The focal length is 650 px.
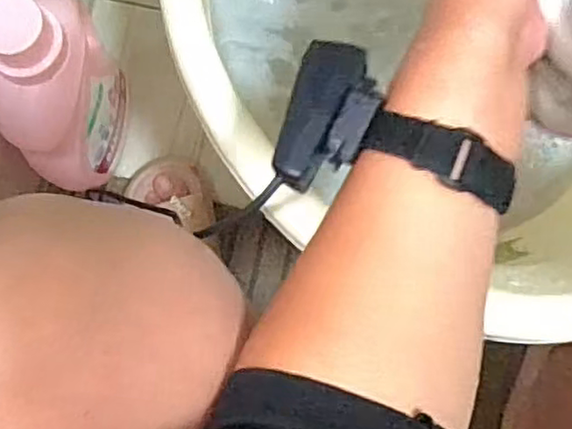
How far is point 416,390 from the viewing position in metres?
0.272

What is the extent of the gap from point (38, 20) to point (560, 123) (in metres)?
0.337

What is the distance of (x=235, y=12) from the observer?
55.1 cm

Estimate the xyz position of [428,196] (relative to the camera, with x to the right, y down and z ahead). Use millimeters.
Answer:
(58, -8, 285)

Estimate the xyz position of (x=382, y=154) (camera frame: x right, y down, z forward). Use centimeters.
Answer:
(4.1, -2.7, 29.3)

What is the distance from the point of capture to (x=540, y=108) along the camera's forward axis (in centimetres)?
38.1

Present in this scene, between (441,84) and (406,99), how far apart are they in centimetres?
1.6

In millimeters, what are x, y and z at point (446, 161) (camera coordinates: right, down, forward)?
(65, -23, 287)

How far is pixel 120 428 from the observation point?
0.248 meters

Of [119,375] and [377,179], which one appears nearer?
[119,375]

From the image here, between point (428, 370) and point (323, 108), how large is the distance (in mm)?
120

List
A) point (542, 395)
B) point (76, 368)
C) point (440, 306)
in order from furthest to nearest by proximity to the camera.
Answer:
1. point (542, 395)
2. point (440, 306)
3. point (76, 368)

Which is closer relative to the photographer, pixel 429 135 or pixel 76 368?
pixel 76 368

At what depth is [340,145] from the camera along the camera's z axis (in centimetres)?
29.8

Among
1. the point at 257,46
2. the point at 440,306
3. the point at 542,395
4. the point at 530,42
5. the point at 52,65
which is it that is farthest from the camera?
the point at 542,395

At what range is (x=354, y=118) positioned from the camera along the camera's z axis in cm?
29.6

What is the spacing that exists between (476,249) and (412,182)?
1.63 inches

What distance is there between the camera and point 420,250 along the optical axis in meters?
0.283

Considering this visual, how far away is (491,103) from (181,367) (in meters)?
0.173

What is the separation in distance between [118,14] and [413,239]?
0.588 meters

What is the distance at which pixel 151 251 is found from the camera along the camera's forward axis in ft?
0.939

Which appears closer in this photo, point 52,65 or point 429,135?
point 429,135

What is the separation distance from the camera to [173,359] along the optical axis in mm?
273
